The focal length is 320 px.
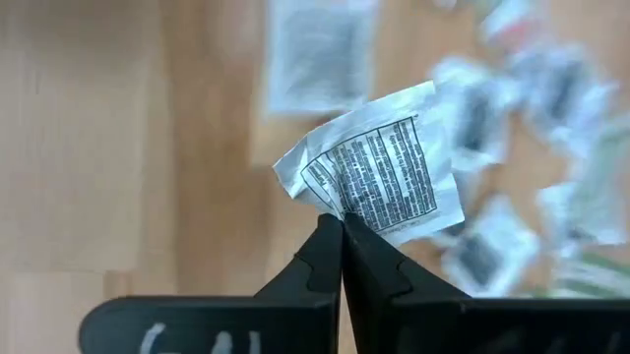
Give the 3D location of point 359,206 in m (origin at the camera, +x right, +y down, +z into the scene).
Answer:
(0.016, 0.010, 0.118)

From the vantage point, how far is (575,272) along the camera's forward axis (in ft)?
0.660

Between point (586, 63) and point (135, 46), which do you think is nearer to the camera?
point (135, 46)

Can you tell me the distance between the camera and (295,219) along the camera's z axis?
14.7cm

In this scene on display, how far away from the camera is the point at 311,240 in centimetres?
8.4

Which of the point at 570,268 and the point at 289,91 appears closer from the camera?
the point at 289,91

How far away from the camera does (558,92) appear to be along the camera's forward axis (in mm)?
184

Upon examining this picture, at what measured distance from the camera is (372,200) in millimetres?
119

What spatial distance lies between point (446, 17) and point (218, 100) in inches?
4.78

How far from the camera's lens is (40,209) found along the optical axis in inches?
4.67

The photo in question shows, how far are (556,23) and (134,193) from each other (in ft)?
0.784

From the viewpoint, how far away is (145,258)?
0.130 metres

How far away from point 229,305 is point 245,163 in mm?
109

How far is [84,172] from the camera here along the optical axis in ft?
0.400

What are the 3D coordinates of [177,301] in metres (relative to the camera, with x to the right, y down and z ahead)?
(-0.015, 0.014, 0.035)

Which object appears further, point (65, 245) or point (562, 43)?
point (562, 43)

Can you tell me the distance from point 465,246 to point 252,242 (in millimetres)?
114

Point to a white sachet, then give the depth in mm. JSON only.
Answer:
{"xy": [379, 177], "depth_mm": 118}
